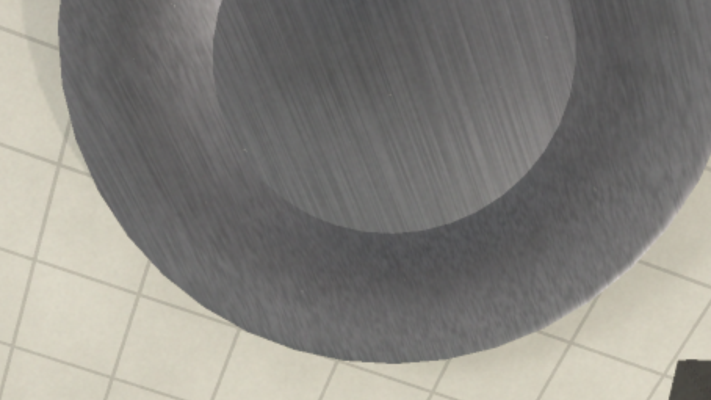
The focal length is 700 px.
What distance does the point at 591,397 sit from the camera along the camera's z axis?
269 mm

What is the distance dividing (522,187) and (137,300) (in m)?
0.14

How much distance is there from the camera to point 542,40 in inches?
8.44

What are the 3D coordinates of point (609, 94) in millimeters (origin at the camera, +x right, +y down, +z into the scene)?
(78, -32, 217)

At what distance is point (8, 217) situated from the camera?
9.44 inches

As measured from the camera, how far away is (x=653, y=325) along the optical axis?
0.844ft

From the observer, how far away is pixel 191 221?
8.93 inches

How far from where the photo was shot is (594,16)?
0.687 ft

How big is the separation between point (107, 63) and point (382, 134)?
0.286 feet

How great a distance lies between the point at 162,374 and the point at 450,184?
0.13 metres

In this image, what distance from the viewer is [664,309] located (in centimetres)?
25.5

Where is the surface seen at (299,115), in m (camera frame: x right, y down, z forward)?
(-0.018, -0.027, 0.223)

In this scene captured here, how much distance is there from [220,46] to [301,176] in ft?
0.16

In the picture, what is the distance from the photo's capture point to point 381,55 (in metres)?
0.22
